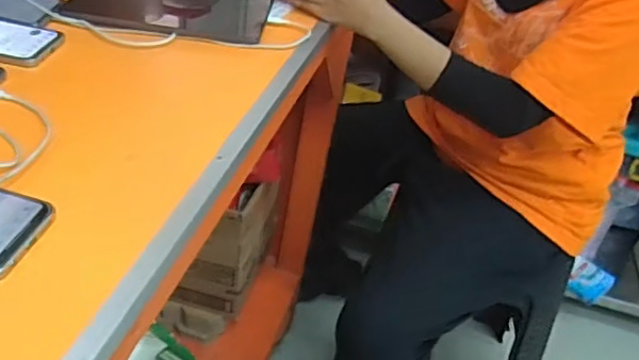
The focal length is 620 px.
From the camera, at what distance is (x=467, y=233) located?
1150mm

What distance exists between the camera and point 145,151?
0.56 m

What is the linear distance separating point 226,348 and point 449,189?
19.75 inches

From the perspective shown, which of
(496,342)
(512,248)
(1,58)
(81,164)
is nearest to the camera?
(81,164)

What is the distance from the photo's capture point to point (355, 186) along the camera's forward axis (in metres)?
1.48

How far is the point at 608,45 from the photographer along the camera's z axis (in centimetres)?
78.9

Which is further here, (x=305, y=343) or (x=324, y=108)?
(x=305, y=343)

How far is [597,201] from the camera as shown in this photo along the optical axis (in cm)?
98.6

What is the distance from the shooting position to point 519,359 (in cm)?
117.8

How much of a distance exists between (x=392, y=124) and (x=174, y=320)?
642 millimetres

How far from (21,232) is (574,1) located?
0.72m

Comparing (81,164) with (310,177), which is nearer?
(81,164)

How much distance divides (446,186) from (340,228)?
41.9cm

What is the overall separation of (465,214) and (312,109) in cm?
33.3

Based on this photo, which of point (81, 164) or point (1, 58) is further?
point (1, 58)

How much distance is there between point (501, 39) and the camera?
937mm

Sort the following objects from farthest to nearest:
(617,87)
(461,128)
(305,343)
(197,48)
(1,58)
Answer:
1. (305,343)
2. (461,128)
3. (617,87)
4. (197,48)
5. (1,58)

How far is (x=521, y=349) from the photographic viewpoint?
3.847 feet

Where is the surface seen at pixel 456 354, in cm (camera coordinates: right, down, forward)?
(32.9, 42.4, 159.4)

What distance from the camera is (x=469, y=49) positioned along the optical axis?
99.7cm

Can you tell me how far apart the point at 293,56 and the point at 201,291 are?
1.959ft

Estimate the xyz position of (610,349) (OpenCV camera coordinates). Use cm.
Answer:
(73.8, 43.1, 170.2)

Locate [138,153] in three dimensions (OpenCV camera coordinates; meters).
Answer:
(-0.166, -0.024, 0.558)
